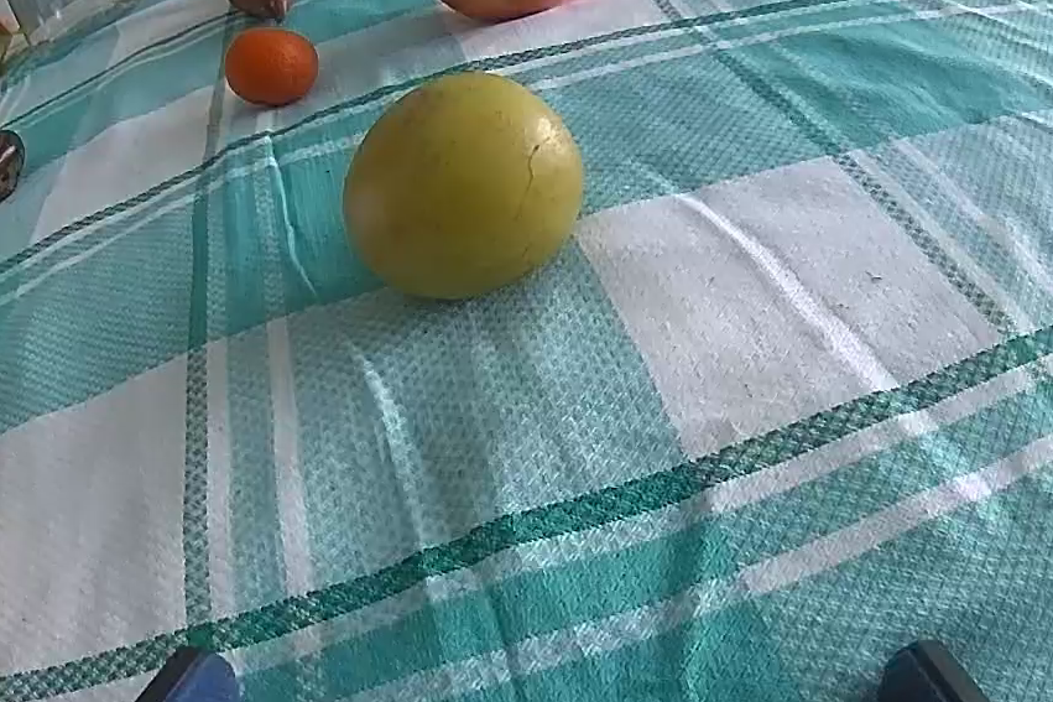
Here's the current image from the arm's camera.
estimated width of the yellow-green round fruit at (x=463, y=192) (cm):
5
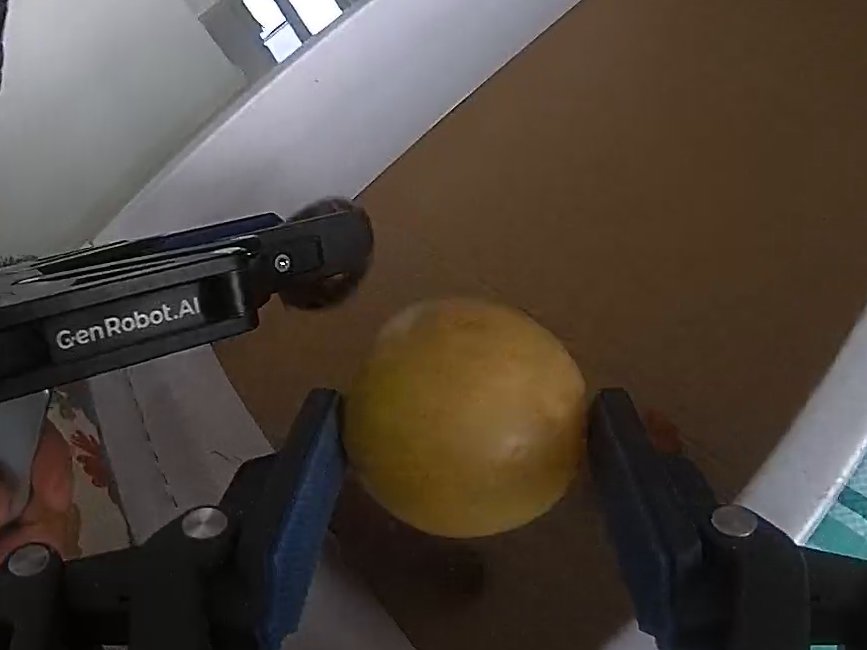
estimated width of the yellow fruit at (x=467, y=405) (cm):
4
